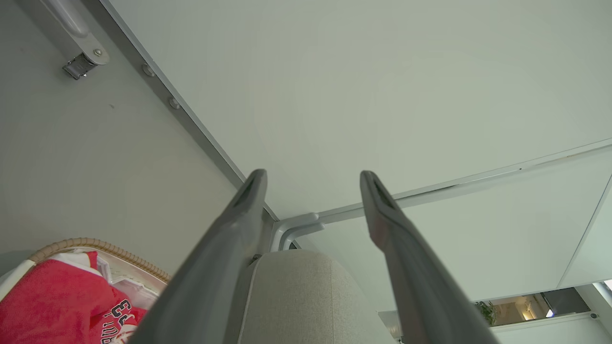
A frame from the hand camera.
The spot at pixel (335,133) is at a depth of 68.0 cm.
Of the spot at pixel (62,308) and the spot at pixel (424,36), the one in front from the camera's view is the spot at pixel (62,308).
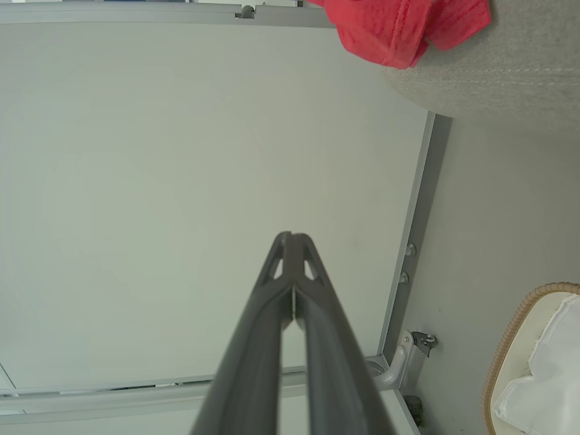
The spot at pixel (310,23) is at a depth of 58.9 cm.
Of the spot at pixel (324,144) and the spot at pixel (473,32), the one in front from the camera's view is the spot at pixel (473,32).
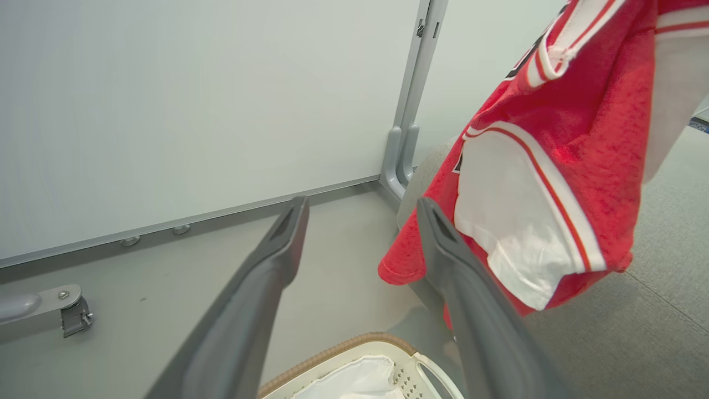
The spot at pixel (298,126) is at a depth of 60.8 cm.
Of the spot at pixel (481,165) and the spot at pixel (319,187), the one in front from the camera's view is the spot at pixel (481,165).
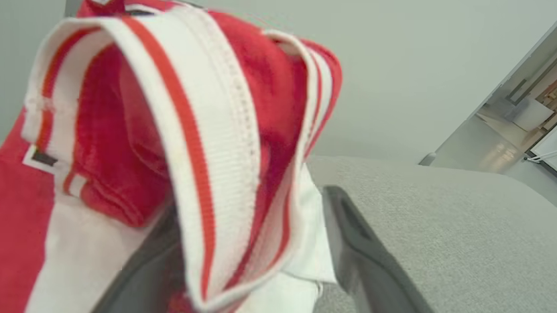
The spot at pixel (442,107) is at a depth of 87.9 cm.
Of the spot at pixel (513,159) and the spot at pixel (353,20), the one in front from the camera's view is the spot at pixel (353,20).
